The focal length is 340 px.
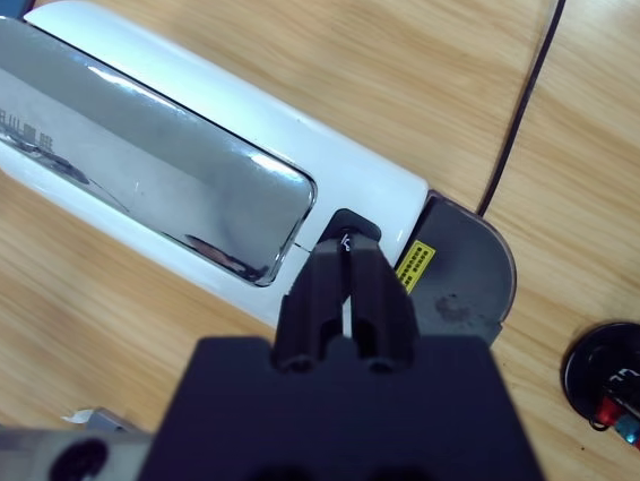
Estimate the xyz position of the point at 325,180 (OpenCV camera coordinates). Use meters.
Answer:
(0.002, -0.023, 0.133)

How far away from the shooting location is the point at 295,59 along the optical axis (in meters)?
0.346

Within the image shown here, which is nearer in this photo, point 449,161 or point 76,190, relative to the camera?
point 76,190

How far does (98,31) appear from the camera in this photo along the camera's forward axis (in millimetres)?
152

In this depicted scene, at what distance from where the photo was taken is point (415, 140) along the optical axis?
0.335 meters

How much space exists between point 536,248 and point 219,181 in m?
0.320

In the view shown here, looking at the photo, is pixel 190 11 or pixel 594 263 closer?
pixel 594 263

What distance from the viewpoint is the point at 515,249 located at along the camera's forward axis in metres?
0.328

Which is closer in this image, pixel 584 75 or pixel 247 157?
pixel 247 157

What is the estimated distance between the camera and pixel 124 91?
141 millimetres

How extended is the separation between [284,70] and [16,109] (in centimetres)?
25.1

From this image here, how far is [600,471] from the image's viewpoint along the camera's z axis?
1.074 feet

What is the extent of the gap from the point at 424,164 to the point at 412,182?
210mm

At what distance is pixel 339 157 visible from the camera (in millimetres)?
140

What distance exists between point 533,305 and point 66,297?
1.697 feet

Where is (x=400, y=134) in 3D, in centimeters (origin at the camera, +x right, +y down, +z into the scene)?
(8.1, -10.6, 33.6)

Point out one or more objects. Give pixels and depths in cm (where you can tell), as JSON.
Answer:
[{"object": "machine", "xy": [197, 139], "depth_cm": 13.7}, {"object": "grey water tank lid", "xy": [467, 276]}, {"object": "chrome lid", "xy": [139, 186], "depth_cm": 14.2}]

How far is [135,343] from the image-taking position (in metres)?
0.393
